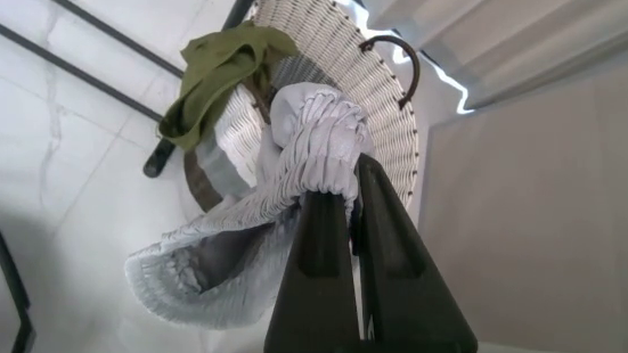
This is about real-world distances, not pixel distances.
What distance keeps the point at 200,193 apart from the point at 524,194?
86.9cm

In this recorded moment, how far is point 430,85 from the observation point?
1.520 metres

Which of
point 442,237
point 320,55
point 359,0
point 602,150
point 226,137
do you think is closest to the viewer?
point 226,137

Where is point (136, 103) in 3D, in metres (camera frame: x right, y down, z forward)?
(-0.438, -0.181, 0.900)

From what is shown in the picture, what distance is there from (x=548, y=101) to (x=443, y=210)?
453 mm

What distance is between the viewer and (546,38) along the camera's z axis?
1304 mm

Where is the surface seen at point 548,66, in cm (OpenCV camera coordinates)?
(88.9, -41.7, 137.4)

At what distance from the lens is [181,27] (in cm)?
101.8

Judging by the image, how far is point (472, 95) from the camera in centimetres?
158.4

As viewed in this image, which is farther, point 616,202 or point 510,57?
point 510,57

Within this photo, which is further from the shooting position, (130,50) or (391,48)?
(391,48)

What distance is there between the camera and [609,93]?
3.150 ft

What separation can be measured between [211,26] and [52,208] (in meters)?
0.639

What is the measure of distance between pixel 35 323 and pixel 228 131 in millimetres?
551

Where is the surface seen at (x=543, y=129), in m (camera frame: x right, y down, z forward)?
(0.674, -0.139, 1.071)

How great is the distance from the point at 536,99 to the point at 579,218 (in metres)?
0.433

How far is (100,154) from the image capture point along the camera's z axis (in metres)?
0.835

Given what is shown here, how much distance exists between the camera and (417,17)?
1.352 metres

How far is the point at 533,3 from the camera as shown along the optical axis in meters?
1.201

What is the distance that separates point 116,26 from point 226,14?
1.036ft

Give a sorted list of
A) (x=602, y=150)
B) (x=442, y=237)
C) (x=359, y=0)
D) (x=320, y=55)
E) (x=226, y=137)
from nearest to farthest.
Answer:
1. (x=226, y=137)
2. (x=320, y=55)
3. (x=602, y=150)
4. (x=442, y=237)
5. (x=359, y=0)

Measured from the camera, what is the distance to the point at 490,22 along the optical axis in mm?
1307
